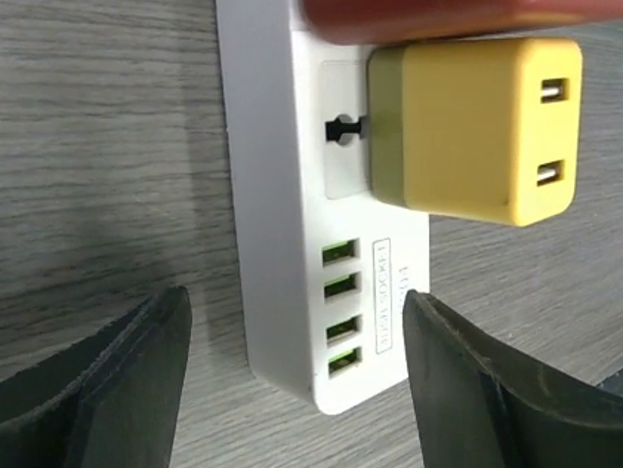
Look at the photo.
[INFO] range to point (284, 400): 7.4 in
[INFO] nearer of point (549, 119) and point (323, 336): Point (549, 119)
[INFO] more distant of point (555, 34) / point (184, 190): Point (555, 34)
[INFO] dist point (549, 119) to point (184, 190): 3.6 in
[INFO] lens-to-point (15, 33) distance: 4.8 in
